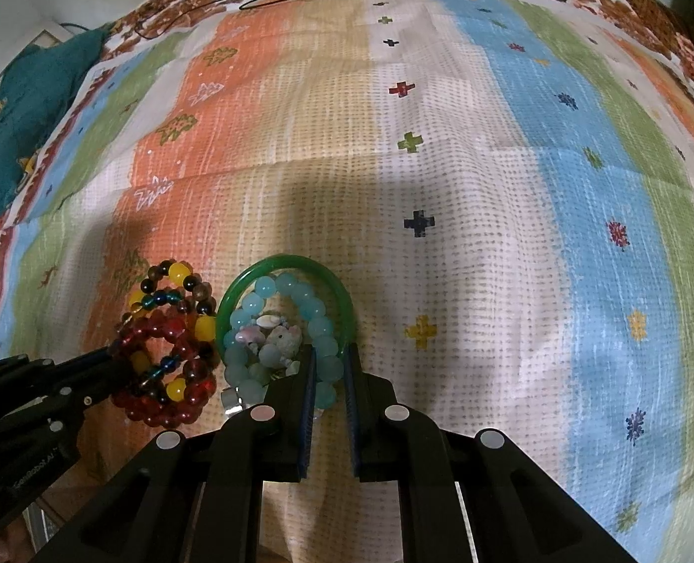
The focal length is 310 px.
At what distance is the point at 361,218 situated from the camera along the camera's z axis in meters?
0.163

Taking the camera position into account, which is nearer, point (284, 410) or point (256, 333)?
point (284, 410)

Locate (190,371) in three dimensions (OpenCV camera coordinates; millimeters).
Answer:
(-82, 48, 142)

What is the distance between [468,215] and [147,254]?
204 millimetres

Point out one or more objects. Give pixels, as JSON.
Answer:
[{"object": "green bangle", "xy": [286, 263]}]

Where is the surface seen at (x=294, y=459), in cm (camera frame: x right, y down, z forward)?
(-1.2, 4.3, 6.5)

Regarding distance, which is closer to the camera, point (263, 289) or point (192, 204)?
point (263, 289)

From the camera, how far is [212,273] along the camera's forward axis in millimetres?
166

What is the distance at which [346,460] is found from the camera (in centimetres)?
12.1

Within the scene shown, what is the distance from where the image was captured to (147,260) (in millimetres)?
177

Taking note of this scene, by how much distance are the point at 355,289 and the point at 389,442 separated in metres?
0.089

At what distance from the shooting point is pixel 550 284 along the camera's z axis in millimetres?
133

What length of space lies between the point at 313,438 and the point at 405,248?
104mm

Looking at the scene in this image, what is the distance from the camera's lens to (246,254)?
16.8cm

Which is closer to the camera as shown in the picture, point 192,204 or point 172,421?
point 172,421

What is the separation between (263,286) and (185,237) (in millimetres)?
71

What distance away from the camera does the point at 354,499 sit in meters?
0.112

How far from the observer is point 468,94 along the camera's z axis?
0.182 meters
